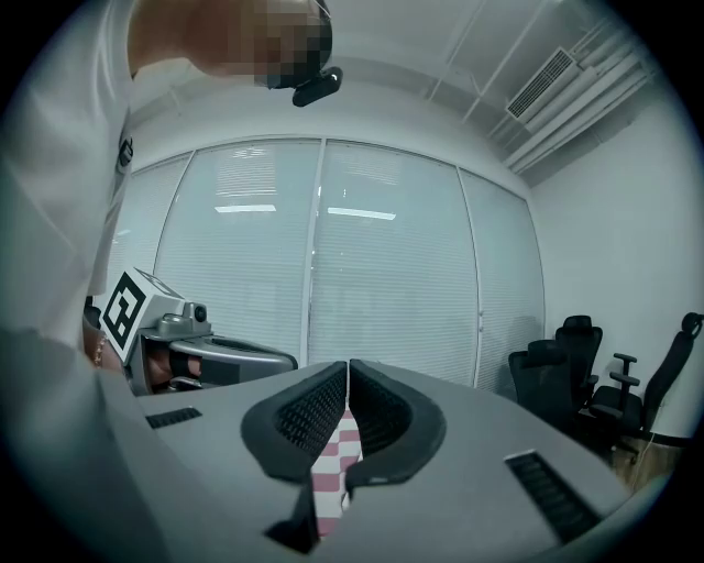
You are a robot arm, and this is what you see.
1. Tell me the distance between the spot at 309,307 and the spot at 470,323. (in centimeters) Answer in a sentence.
The real-world distance between the spot at 309,307 and the spot at 470,323 is approximately 102.0cm.
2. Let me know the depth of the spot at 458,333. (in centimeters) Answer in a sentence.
In this image, the depth of the spot at 458,333 is roughly 92.3cm.
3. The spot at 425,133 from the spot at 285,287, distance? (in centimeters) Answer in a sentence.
As the crow flies, the spot at 425,133 to the spot at 285,287 is 176.2cm.
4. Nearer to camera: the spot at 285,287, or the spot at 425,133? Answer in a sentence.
Of the spot at 285,287 and the spot at 425,133, the lower depth value goes to the spot at 285,287.
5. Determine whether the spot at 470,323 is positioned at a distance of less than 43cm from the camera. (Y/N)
N
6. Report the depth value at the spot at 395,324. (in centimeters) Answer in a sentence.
The spot at 395,324 sits 87.9cm from the camera.
